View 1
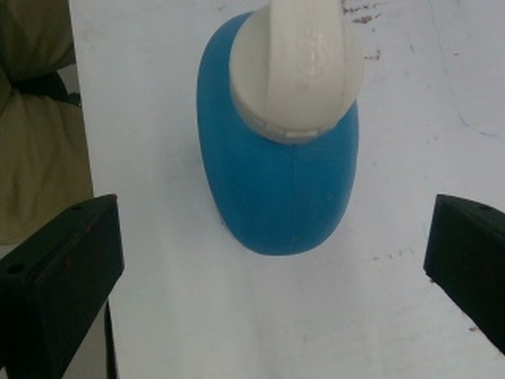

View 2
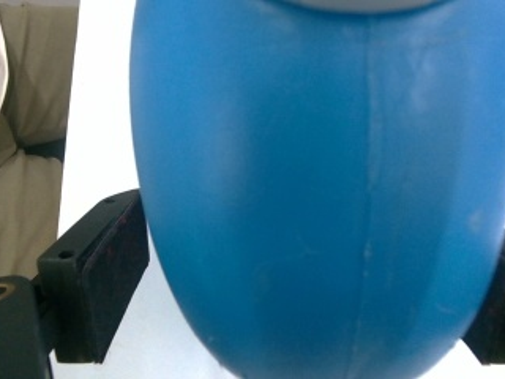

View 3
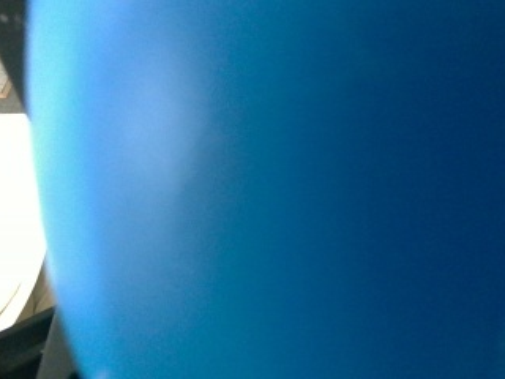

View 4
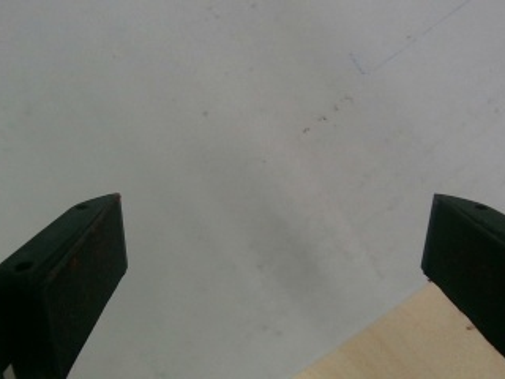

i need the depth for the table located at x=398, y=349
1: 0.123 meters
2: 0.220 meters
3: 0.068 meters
2
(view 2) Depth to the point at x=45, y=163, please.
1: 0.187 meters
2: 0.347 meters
2
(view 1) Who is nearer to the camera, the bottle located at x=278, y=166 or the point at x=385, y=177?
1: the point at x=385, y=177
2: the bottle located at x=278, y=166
2
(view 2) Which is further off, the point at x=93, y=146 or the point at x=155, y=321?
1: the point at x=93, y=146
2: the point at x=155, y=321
1
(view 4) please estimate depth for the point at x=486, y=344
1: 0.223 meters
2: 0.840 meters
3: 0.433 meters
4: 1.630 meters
1
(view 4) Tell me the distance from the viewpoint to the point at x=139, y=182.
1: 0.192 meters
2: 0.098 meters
1
